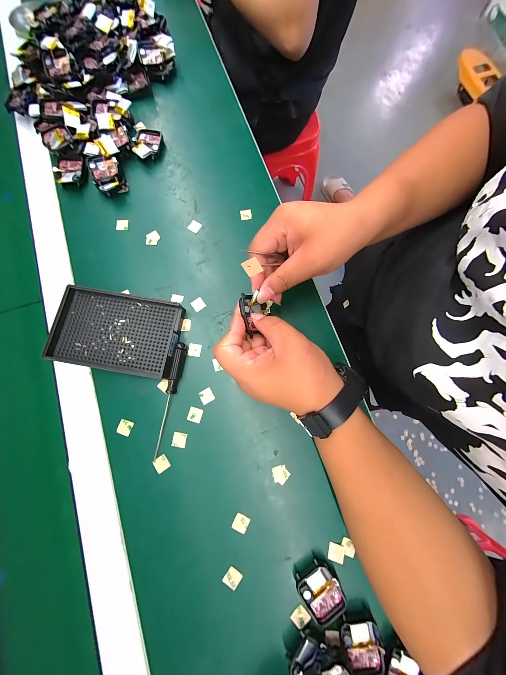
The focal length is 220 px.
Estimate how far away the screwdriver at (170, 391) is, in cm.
24.9
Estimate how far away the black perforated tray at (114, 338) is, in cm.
25.8
